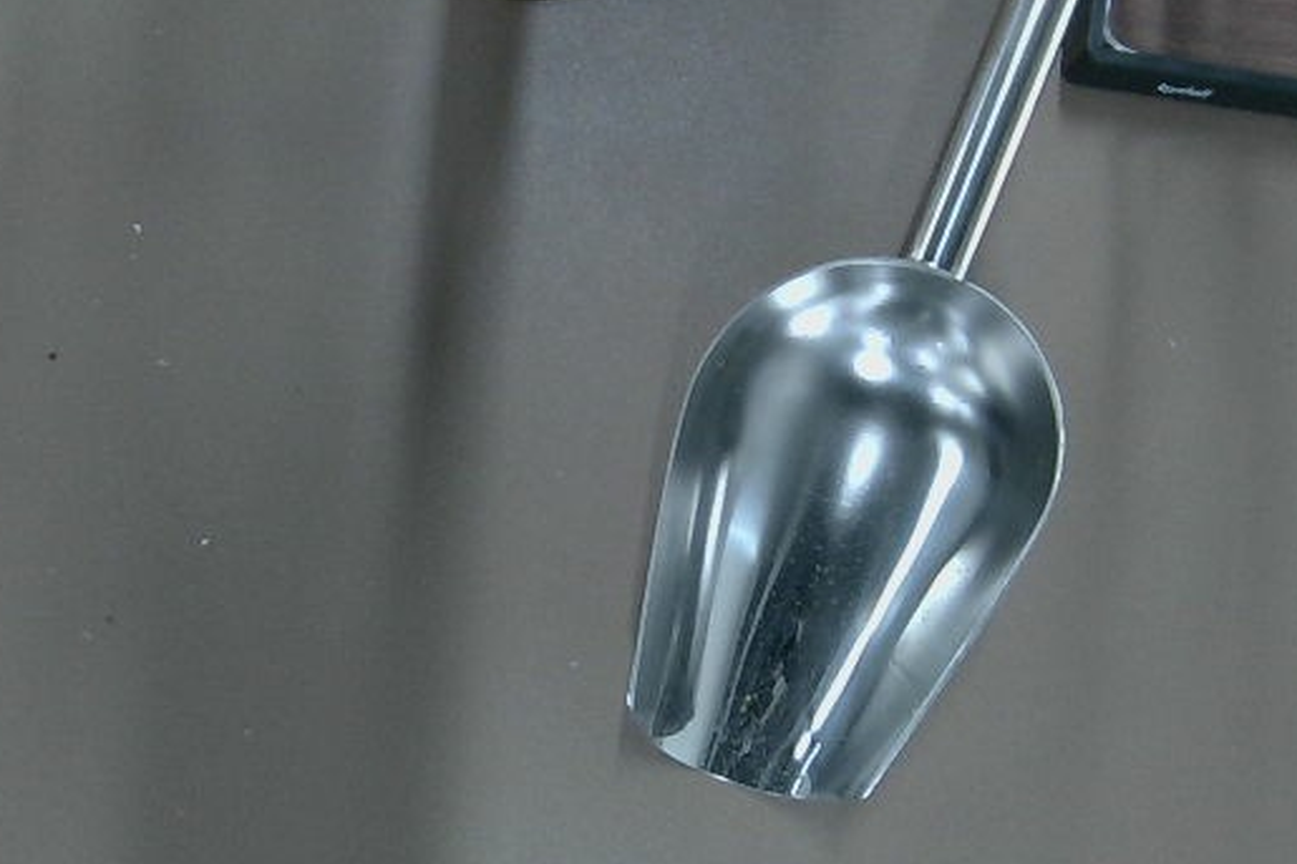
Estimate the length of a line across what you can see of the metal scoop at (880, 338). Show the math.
Actual size ~ 8.2 cm
Opposite edges: (777, 287), (1061, 429)
Size in the image = sqrt((1061 - 777)**2 + (429 - 287)**2) = 318 px
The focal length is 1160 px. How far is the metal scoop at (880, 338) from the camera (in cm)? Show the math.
Depth = focal length * actual size / size in the image = 1160 * 8.2 / 318 = 29.9 cm
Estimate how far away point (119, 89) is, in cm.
33.7
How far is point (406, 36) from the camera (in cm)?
34.1
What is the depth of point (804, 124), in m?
0.345
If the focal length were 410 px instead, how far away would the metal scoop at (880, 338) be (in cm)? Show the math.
Depth = focal length * actual size / size in the image = 410 * 8.2 / 318 = 10.6 cm
